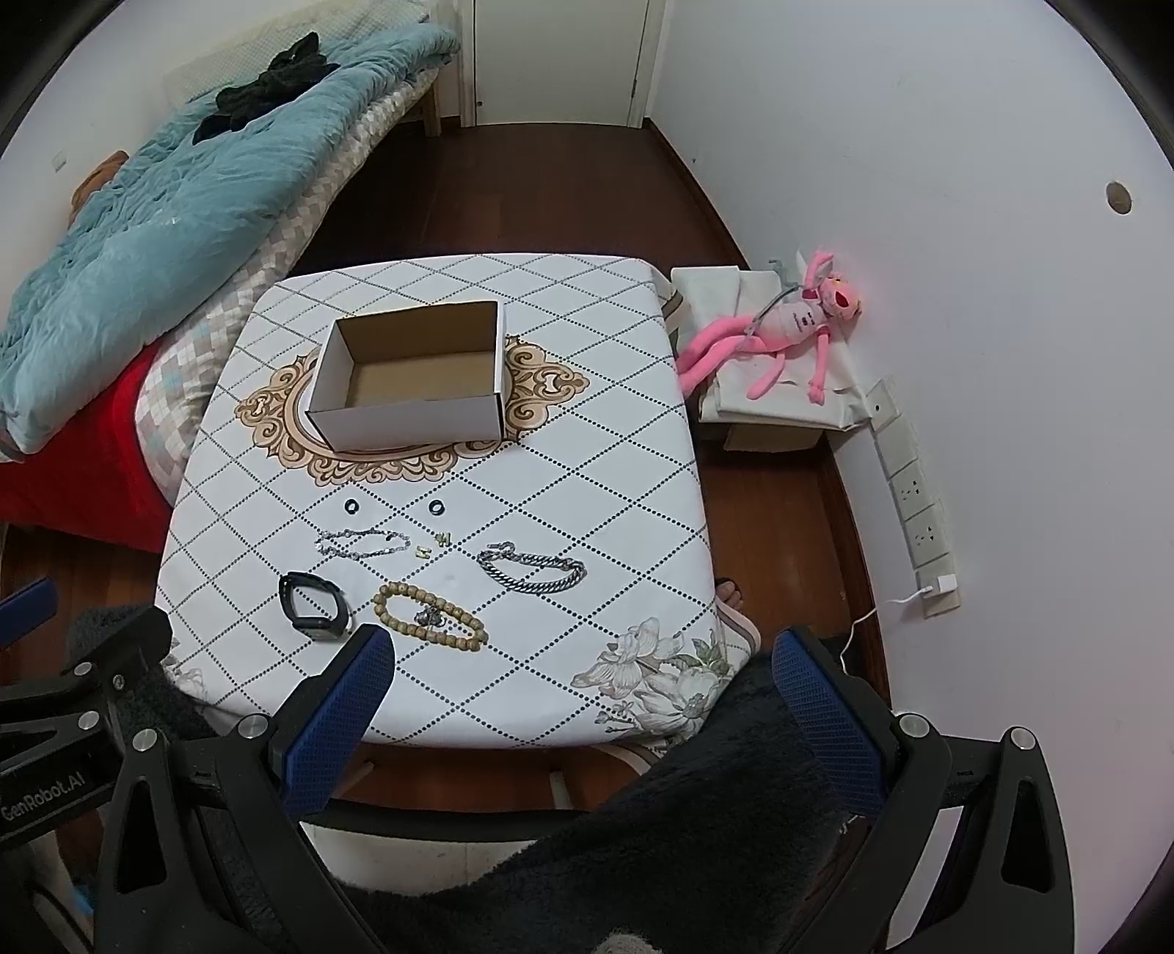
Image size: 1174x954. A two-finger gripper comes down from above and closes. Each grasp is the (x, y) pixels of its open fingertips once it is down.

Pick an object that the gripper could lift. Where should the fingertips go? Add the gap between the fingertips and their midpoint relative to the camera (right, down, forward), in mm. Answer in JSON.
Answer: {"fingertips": [[307, 645], [317, 565]], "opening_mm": 71, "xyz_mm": [-232, 90, 330]}

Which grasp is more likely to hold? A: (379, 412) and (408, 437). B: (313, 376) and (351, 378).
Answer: B

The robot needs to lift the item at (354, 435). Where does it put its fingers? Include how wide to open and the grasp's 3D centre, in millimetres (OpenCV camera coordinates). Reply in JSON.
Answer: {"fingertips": [[478, 367], [522, 357]], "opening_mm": 43, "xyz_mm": [-78, -128, 407]}

